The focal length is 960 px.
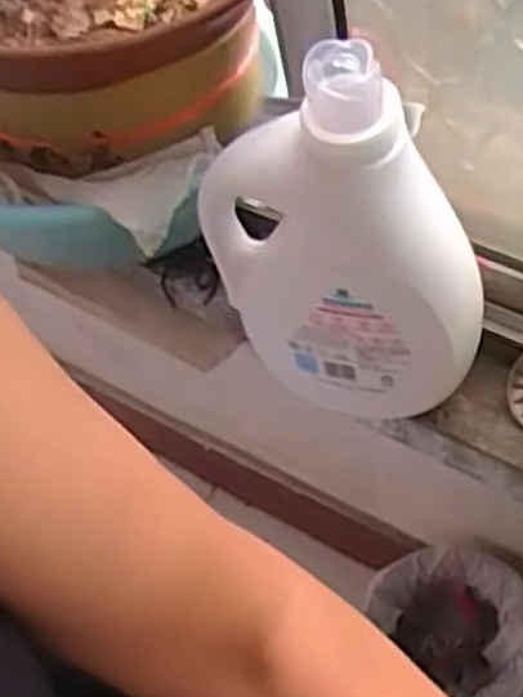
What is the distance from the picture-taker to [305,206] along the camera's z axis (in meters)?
0.604

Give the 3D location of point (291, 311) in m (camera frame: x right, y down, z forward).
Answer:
(0.022, -0.026, 0.685)

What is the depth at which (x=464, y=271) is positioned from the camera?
0.655 m

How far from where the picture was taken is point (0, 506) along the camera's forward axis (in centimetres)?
29.2

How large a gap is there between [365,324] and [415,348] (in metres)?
0.042

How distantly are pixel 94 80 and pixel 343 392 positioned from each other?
288 millimetres

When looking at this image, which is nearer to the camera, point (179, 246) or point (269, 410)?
point (179, 246)

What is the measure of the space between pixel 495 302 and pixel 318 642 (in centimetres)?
44.1

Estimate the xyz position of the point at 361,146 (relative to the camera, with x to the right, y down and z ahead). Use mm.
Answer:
(59, -118, 560)

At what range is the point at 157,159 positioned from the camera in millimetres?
750

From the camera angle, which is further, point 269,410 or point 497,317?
point 269,410

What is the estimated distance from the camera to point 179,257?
2.666 feet

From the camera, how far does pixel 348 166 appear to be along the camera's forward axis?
1.871ft

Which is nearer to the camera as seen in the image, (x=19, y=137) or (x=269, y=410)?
(x=19, y=137)

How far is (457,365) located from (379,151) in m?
0.189

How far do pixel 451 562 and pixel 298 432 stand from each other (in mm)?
254

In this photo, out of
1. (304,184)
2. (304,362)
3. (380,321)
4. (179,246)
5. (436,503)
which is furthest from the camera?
(436,503)

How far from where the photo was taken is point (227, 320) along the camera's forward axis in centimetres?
81.5

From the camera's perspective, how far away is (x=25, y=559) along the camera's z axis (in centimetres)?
30.7

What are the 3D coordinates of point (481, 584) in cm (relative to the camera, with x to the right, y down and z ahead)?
(26.8, 28.8, 114.2)

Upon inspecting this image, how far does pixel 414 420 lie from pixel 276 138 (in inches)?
10.71

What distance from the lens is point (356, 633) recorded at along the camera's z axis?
15.66 inches

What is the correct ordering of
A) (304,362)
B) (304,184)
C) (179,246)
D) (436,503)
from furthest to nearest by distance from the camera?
(436,503)
(179,246)
(304,362)
(304,184)
